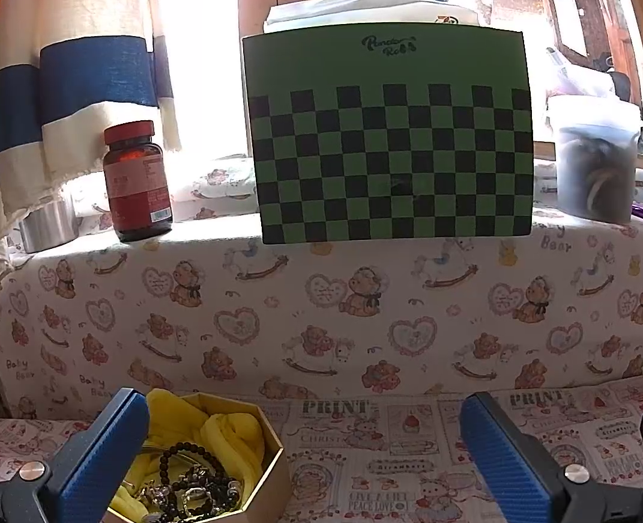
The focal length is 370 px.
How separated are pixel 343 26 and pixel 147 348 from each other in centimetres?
29.0

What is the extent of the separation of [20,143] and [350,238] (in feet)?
0.831

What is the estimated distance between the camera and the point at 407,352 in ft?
0.876

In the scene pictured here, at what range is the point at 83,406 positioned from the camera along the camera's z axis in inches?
12.63

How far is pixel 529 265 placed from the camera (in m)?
0.238

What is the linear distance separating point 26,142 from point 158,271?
6.03 inches

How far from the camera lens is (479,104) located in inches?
7.44

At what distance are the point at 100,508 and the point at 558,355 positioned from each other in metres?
0.320

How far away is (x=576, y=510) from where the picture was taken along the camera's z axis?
1.85 inches

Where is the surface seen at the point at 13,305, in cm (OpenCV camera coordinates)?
(-33.9, 4.3, 30.0)

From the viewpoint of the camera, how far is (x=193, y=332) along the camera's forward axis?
0.281m

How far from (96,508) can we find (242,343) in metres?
0.219

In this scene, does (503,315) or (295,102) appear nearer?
(295,102)

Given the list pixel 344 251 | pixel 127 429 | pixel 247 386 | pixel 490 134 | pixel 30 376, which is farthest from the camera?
pixel 30 376

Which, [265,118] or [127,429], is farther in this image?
[265,118]

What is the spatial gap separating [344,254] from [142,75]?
0.232 m

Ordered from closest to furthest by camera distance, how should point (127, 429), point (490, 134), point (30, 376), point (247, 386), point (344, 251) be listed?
point (127, 429)
point (490, 134)
point (344, 251)
point (247, 386)
point (30, 376)

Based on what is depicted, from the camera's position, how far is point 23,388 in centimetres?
31.1

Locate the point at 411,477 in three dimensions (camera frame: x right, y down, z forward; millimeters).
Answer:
(59, 135, 201)

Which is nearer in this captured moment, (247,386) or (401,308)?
(401,308)

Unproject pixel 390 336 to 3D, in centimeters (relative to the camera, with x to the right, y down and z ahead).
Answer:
(5.1, 5.5, 26.5)

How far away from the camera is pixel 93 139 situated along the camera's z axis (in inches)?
10.09

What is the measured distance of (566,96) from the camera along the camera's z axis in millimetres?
241
